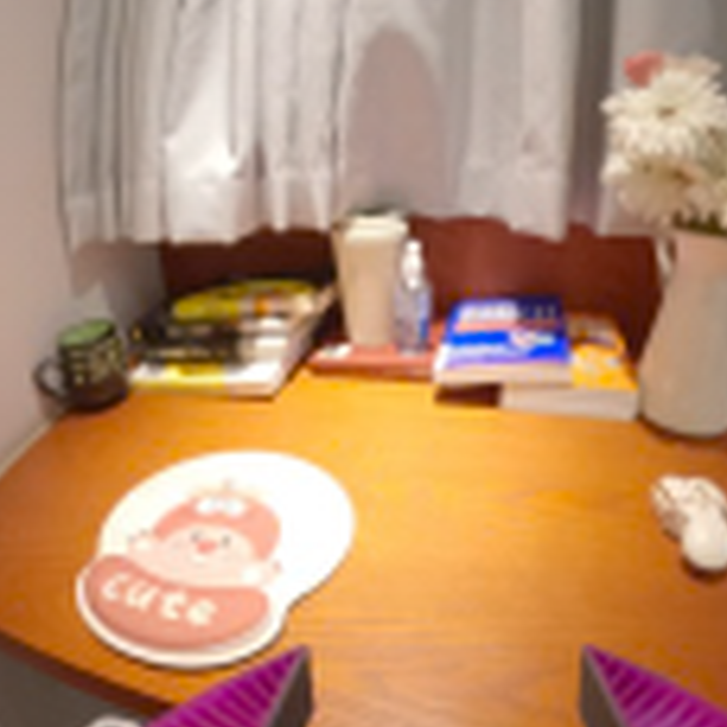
[request] Quick check: how far is point (309,98) from point (589,315) in millimetres?
[reply] Approximately 456 millimeters.
[request] Quick check: how far is point (430,156) from point (60,200) in millimetres?
[reply] Approximately 470 millimeters.
[request] Quick check: how far is point (220,679) from point (98,328) in millimetres?
[reply] Approximately 485 millimeters.
[request] Assess if point (589,315) is at a larger distance from the camera than point (487,545).
[reply] Yes.
